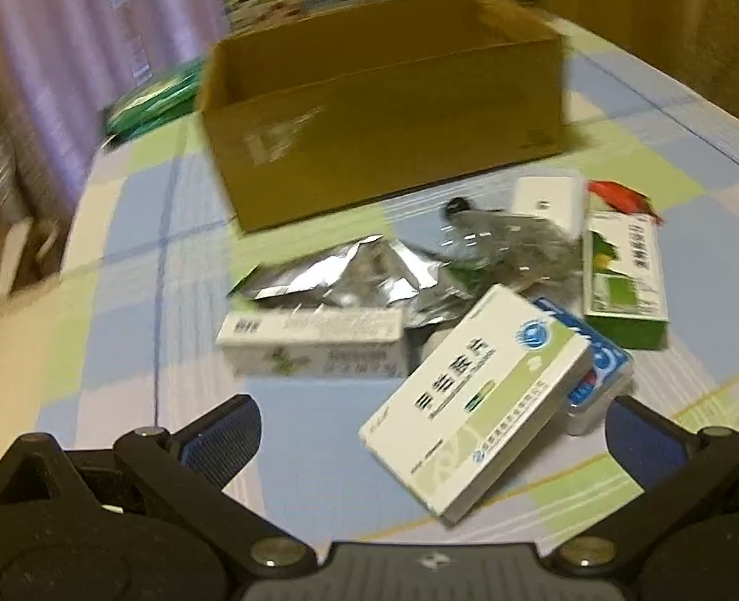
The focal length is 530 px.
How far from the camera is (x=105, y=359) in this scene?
408 millimetres

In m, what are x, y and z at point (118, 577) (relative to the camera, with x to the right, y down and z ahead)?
(-0.032, 0.034, 0.054)

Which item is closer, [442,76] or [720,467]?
[720,467]

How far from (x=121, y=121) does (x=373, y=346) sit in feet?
2.00

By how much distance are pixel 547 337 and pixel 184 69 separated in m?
0.71

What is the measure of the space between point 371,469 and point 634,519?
0.26m

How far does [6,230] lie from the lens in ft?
3.97

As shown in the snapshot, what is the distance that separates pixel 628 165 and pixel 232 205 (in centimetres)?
38.9

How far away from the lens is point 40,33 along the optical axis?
1.27 metres

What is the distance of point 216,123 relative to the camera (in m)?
0.42

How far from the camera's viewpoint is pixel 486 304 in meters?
0.29

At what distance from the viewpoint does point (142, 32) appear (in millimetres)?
1400

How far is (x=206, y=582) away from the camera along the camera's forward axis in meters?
0.06

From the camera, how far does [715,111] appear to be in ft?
1.72

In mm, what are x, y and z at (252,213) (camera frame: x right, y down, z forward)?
(-111, -80, 486)

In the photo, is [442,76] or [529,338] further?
[442,76]

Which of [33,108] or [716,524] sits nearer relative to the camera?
[716,524]

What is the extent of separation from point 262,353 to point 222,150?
191 millimetres

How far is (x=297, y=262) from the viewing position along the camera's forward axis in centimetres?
38.1

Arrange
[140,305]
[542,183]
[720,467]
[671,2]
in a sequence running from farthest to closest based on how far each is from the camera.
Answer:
[671,2] → [140,305] → [542,183] → [720,467]

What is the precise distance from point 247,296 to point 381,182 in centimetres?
18.0

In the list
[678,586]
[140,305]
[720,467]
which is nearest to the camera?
[678,586]

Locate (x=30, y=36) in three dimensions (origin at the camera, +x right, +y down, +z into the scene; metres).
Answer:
(-1.100, -0.791, 1.256)
